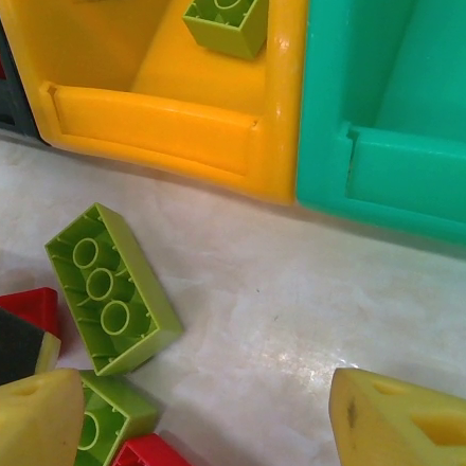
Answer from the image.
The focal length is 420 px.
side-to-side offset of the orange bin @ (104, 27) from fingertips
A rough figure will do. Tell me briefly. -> About 0.05 m to the left, I think.
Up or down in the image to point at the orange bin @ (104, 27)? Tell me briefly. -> Should be up.
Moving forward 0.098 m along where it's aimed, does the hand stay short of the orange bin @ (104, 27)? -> yes
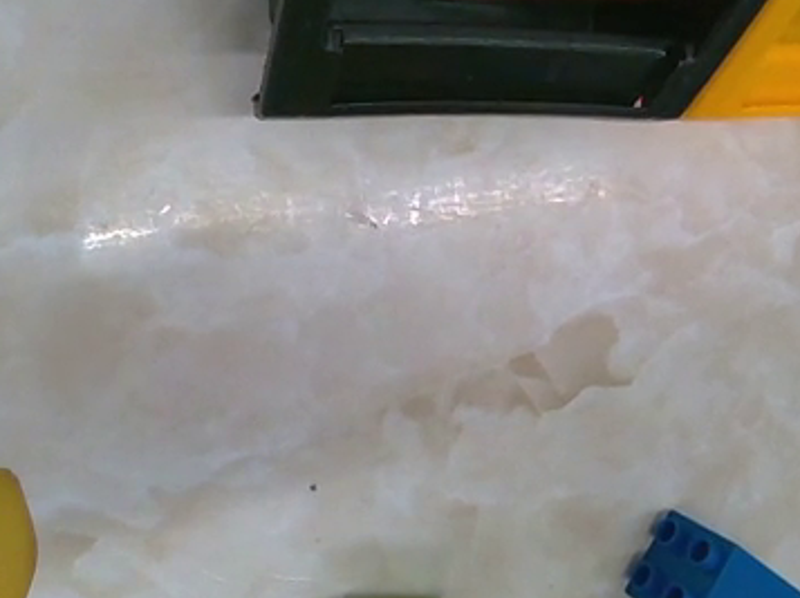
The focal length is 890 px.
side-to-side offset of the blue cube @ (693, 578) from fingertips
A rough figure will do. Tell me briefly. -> About 0.07 m to the right, I think.
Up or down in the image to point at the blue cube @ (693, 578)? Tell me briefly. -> Should be down.
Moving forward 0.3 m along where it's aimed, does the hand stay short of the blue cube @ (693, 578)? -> no
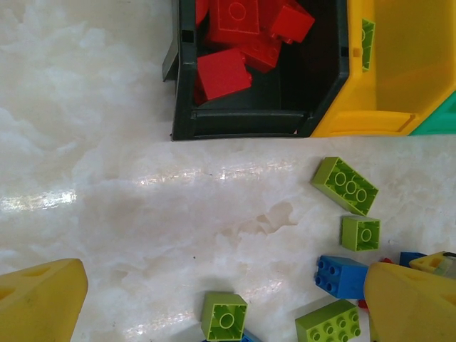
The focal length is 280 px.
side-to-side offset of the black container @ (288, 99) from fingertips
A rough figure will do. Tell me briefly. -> About 0.06 m to the right, I think.
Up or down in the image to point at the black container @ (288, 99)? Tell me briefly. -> Should be up.
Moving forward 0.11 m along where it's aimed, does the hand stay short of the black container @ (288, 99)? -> yes
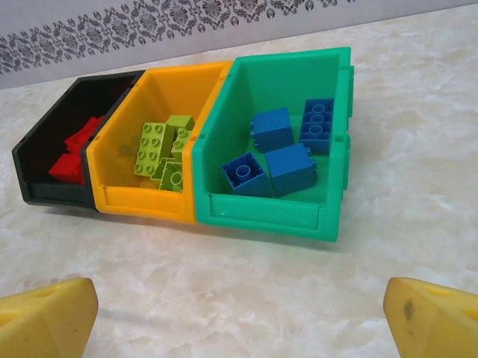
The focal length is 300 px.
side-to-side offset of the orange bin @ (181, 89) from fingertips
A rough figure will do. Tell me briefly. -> About 0.07 m to the left, I think.
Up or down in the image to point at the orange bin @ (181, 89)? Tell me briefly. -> Should be up.
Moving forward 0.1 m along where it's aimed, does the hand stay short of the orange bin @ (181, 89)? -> yes
